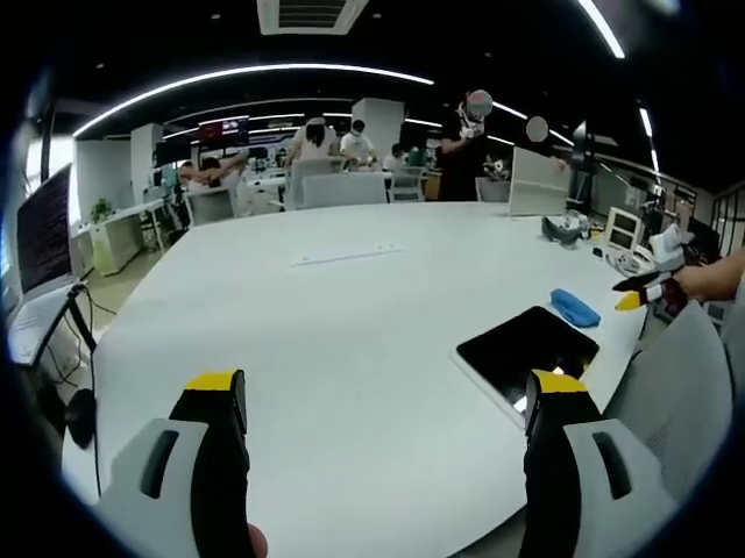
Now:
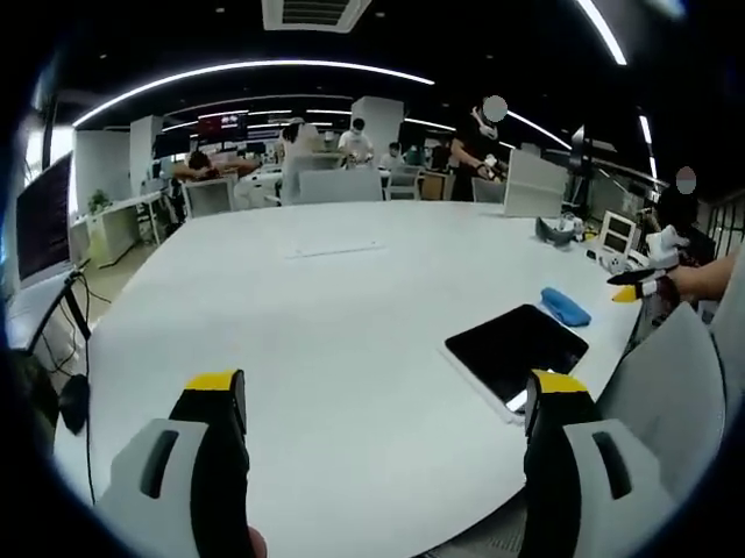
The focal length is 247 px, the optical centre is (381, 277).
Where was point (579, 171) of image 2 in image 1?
[581, 166]
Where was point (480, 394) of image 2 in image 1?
[492, 400]
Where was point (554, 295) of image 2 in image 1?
[564, 296]
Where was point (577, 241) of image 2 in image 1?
[583, 238]
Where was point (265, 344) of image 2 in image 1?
[273, 355]
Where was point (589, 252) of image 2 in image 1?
[596, 250]
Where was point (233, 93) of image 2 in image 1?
[233, 99]
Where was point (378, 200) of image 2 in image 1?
[383, 202]
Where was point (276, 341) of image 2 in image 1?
[284, 351]
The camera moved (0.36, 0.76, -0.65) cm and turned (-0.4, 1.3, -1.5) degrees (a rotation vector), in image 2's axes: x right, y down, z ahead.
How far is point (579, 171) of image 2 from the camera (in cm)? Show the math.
In image 1: (581, 166)
Lens distortion: too large to triangulate
Estimated depth ≈ 130.4 cm
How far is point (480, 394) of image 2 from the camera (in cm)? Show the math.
In image 1: (492, 400)
Lens distortion: too large to triangulate
Estimated depth ≈ 25.3 cm
